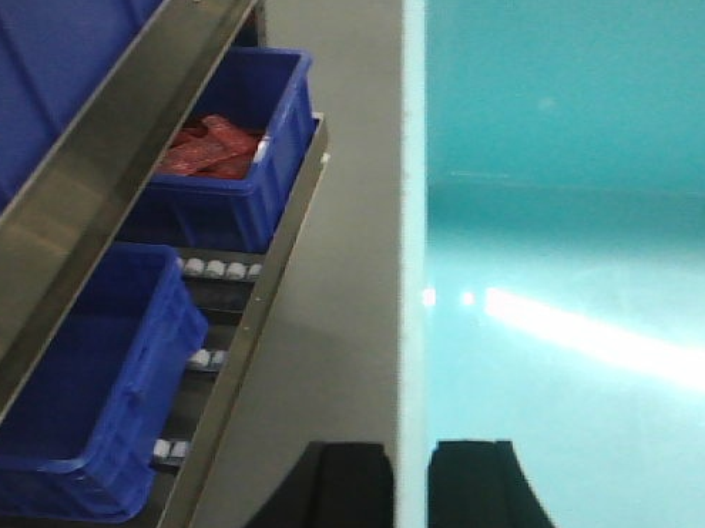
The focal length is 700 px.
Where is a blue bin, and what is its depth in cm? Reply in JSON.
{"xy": [69, 464], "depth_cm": 74.9}
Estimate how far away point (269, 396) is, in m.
1.306
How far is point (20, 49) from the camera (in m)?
0.470
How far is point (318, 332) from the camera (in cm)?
134.6
